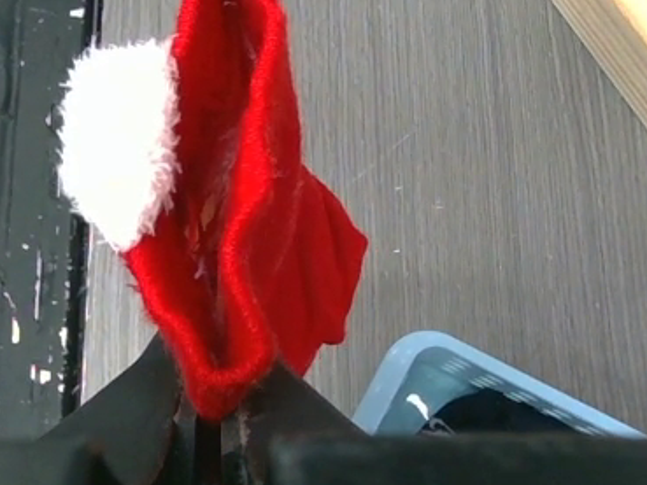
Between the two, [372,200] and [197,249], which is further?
[372,200]

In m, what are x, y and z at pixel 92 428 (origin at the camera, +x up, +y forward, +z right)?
(-0.021, 0.082, -0.026)

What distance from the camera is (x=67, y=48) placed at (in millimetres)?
446

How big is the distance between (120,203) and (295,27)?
0.377m

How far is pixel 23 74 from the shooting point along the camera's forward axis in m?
0.444

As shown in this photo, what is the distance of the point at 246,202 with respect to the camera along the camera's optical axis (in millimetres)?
92

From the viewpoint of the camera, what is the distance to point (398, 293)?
0.412m

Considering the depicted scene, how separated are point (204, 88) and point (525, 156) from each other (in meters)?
0.347

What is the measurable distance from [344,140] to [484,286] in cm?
10.9

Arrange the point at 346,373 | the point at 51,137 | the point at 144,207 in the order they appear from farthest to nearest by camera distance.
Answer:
the point at 51,137
the point at 346,373
the point at 144,207

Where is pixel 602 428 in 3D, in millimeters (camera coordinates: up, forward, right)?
(-73, 314, 108)

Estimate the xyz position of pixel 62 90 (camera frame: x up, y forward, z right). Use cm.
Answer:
(9.2, 44.1, -15.8)

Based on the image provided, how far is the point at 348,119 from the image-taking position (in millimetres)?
431

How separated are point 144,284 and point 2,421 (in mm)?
370

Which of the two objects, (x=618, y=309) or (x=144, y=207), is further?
(x=618, y=309)

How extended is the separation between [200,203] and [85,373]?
13.62 inches

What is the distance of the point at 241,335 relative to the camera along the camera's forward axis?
90 mm

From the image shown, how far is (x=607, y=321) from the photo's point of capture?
40.5 cm

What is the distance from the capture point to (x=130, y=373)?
101mm

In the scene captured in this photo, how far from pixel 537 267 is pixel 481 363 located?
0.109m

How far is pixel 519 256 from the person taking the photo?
0.413 meters

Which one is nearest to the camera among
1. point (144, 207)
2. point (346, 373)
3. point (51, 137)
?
point (144, 207)
